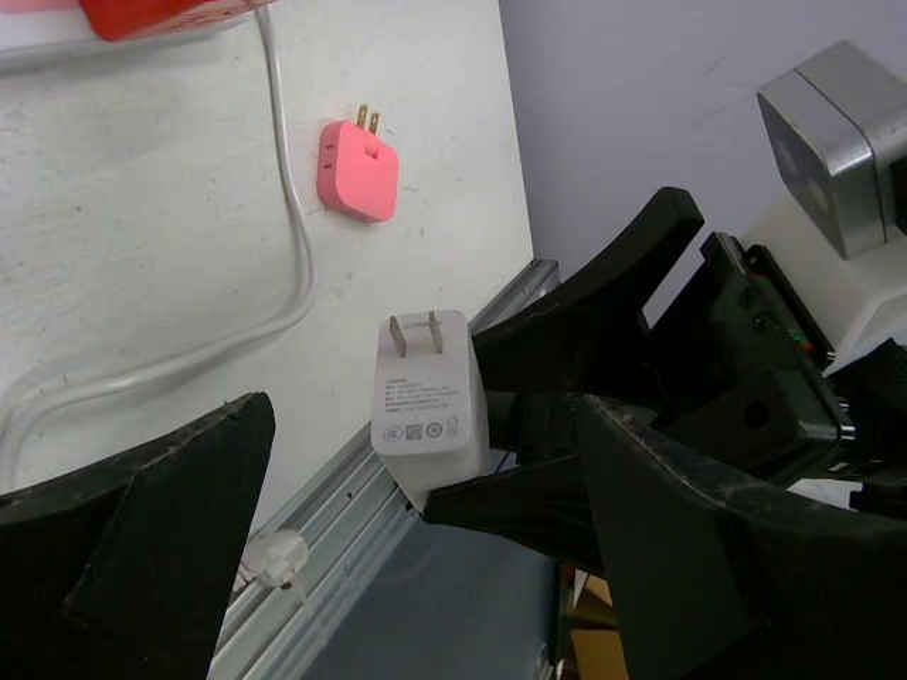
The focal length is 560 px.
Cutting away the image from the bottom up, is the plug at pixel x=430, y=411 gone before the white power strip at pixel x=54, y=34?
yes
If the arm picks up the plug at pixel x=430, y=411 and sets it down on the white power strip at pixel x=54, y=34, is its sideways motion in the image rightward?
no
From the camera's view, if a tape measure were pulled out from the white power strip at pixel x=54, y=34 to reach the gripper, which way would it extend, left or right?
right
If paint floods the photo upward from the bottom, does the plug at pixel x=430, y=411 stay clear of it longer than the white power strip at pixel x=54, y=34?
no
